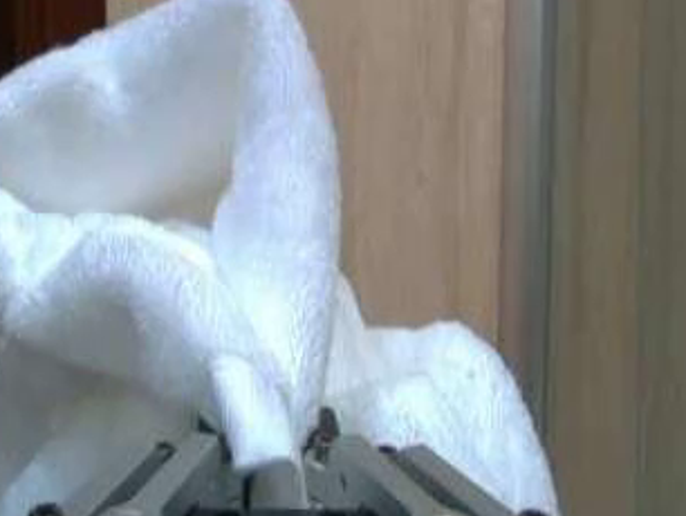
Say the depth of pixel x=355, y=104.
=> ~67.2 cm
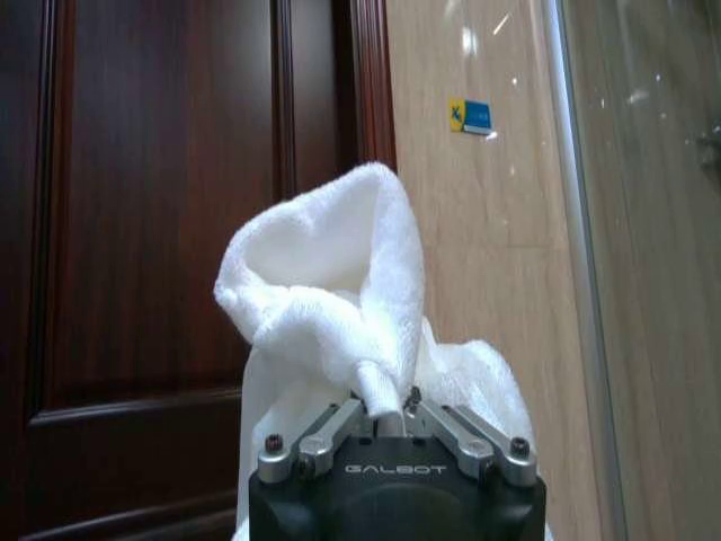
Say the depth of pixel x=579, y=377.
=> ~89.3 cm
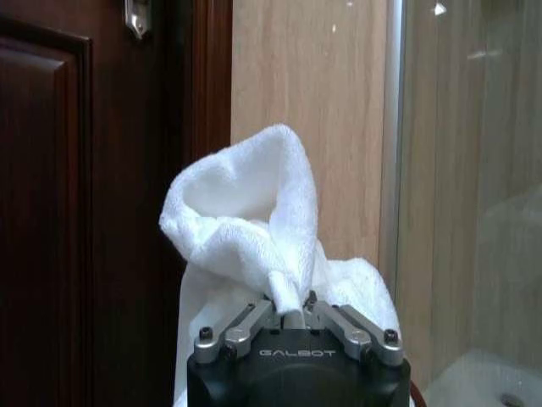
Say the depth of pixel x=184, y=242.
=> ~23.5 cm
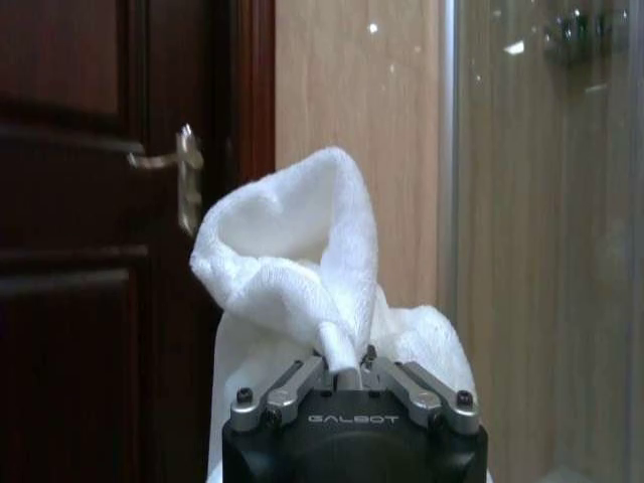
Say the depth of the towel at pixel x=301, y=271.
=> ~20.6 cm
